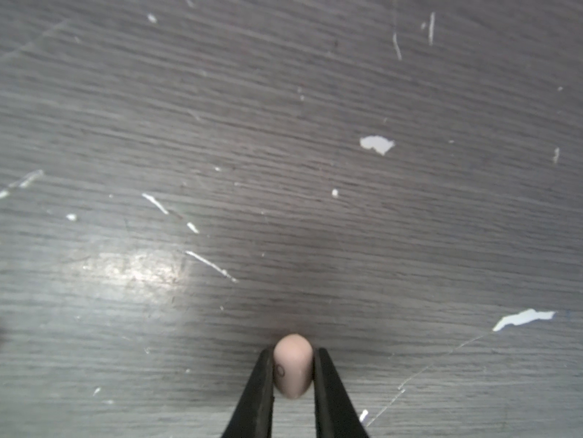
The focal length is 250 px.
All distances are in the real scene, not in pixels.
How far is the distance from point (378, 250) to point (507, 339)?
86 mm

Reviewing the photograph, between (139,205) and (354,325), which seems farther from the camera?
(354,325)

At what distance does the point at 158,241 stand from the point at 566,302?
0.616 ft

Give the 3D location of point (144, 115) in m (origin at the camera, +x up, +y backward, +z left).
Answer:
(0.030, -0.077, 0.045)

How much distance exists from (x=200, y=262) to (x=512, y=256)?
0.437ft

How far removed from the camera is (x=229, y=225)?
0.286 feet

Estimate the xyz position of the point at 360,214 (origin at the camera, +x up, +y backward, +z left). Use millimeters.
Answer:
(1, -93, -26)

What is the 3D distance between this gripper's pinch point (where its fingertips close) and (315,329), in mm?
14

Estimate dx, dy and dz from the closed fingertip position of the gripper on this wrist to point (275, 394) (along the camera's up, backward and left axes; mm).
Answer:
(-18, -10, 8)

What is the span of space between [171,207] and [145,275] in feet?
0.08

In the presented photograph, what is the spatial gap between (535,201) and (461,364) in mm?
78

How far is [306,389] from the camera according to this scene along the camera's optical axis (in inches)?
3.58

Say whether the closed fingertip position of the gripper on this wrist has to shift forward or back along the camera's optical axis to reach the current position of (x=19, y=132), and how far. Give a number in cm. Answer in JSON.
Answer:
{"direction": "back", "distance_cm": 2.1}

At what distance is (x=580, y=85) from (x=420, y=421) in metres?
0.15

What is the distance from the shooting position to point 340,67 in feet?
0.27

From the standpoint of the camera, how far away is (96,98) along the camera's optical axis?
0.243ft

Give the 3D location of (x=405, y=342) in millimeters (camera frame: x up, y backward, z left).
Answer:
(-52, -109, -51)

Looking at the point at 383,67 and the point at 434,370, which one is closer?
the point at 383,67

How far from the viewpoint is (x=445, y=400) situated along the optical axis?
11.9cm

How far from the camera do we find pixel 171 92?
0.251ft

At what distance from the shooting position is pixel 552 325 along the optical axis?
12.0 centimetres

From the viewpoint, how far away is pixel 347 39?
8.0cm

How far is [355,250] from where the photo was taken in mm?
96

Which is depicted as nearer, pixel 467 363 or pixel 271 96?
pixel 271 96

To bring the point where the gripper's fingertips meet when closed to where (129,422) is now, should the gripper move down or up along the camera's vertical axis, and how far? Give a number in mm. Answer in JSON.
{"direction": "down", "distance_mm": 24}
